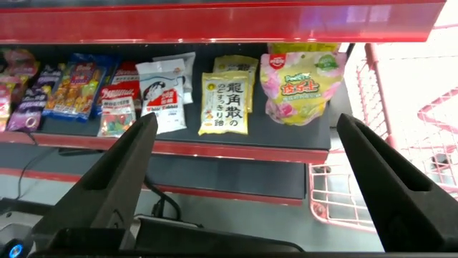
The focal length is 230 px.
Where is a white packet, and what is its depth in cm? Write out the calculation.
Location: (161, 74)
Endpoints: (159, 61), (167, 132)
Size in the image = sqrt((167 - 159)^2 + (132 - 61)^2) = 71 px
Physical size: about 20.6 cm
Distance = focal length * physical size / size in the image = 230 * 20.6 / 71 = 66.7 cm
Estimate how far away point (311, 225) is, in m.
0.933
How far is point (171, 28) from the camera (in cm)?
24.1
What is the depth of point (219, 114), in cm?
62.2
